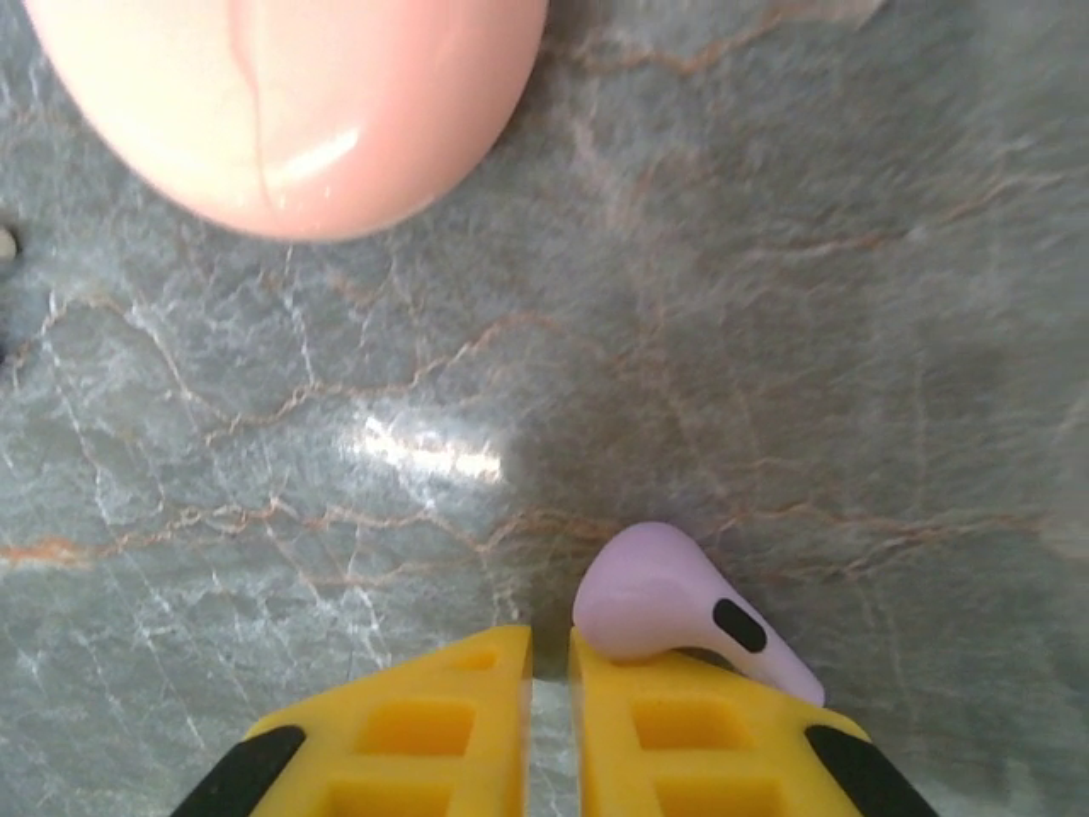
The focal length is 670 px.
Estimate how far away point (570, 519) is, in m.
0.08
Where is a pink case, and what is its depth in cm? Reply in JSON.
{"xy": [290, 102], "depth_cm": 5.3}
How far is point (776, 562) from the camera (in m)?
0.08
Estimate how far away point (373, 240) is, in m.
0.08
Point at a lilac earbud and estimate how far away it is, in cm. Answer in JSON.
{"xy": [674, 598], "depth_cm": 7.3}
